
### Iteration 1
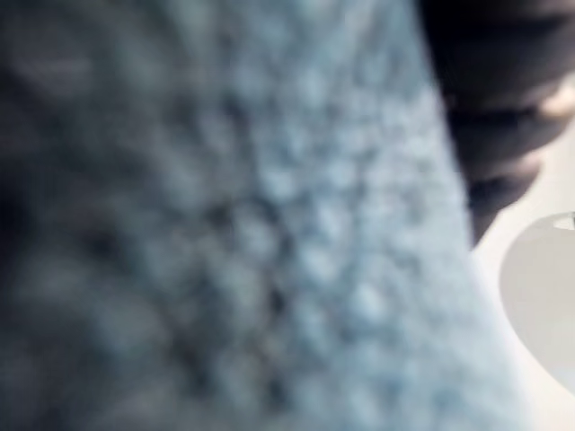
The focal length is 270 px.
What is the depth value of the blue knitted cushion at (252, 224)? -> 61mm
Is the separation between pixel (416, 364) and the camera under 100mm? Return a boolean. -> true
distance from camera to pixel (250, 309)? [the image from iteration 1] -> 57mm

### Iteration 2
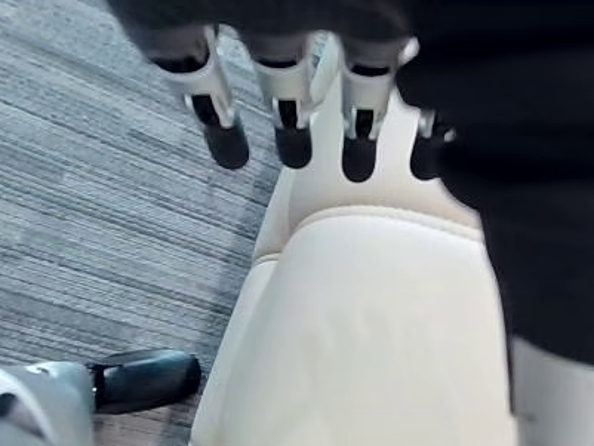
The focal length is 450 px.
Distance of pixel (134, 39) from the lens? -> 96mm
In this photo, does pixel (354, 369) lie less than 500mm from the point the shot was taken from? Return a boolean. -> true
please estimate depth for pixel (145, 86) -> 667mm
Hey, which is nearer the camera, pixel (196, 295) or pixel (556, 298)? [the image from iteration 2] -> pixel (556, 298)
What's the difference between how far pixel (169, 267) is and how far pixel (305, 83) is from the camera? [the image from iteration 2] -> 459mm
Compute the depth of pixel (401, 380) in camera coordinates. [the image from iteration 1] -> 64mm
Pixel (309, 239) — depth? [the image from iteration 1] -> 66mm
